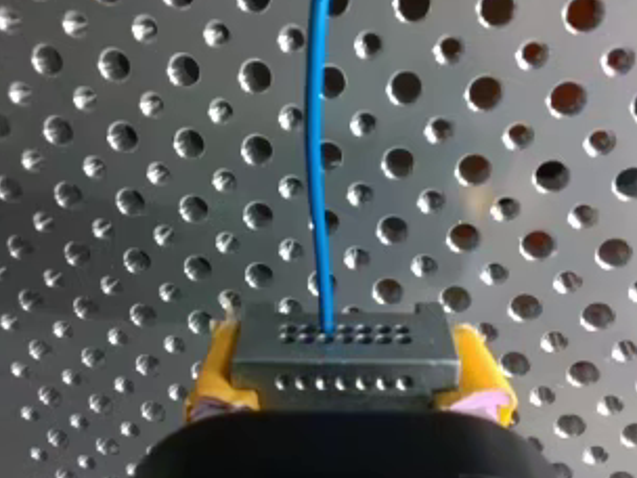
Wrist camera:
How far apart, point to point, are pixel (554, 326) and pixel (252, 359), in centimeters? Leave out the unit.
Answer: 10.7
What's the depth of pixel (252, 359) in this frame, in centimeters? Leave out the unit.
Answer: 11.3
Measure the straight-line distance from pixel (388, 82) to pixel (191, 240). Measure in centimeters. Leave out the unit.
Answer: 7.7
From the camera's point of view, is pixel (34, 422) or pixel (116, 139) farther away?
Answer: pixel (34, 422)
